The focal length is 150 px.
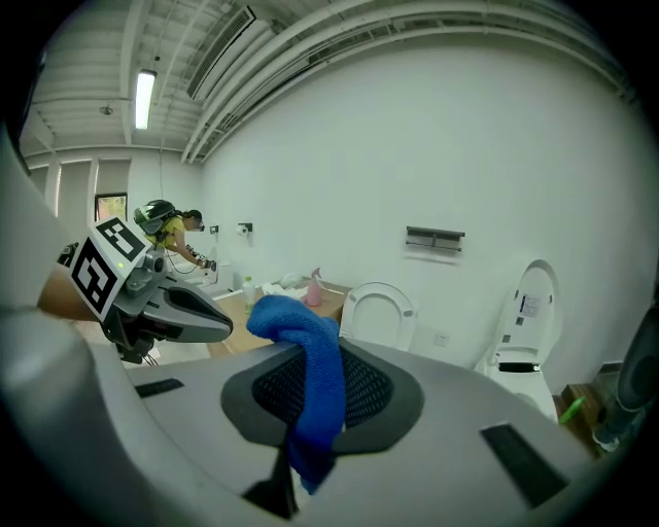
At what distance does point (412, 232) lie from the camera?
2.679ft

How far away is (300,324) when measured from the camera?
0.316 feet

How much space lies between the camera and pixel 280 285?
1024 mm

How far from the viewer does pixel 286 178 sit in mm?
1284

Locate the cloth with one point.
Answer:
(315,387)

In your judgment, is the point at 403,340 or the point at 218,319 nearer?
the point at 218,319

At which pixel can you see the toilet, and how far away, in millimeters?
(378, 313), 723 millimeters

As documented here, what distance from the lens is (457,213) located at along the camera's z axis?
0.67 metres

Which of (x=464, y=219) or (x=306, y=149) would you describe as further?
(x=306, y=149)

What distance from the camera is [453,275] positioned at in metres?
0.73

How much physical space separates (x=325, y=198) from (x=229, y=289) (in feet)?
5.93

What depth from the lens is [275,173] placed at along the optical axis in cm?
135.8

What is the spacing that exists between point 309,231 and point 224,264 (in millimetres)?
1412

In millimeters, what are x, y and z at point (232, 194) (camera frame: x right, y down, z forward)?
(-1402, -1018, 1877)

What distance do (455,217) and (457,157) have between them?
0.34 metres

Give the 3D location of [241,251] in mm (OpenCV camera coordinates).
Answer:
(-1184, -187, 1887)

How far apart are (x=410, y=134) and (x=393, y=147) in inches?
5.25

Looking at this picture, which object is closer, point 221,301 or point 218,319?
point 218,319

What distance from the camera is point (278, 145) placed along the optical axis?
4.233 ft
